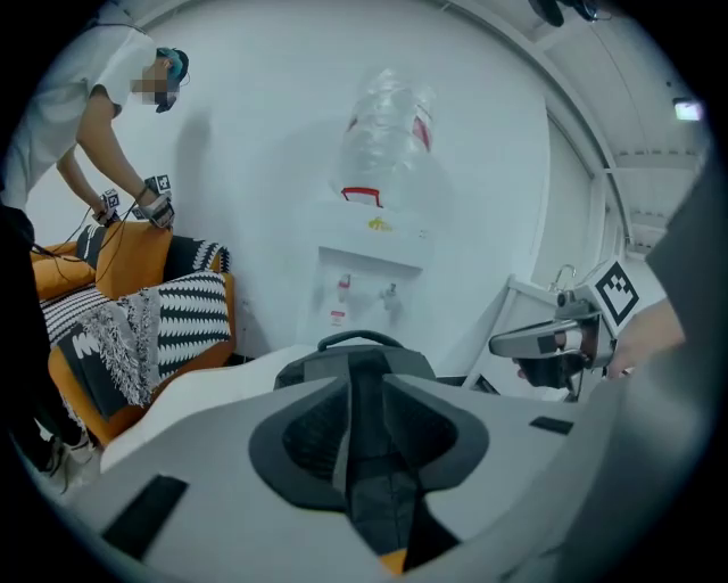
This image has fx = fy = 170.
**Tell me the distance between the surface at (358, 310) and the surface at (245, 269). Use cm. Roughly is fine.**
55 centimeters or so.

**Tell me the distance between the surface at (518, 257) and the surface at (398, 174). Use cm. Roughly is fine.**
93 centimeters or so.

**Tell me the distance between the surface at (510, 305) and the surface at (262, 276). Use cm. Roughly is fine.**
129 centimeters or so.

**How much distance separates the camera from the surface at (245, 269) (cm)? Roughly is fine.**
Roughly 64 centimeters.

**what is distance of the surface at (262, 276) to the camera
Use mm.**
The depth is 662 millimeters.

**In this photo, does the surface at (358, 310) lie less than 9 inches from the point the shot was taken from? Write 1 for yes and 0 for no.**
0

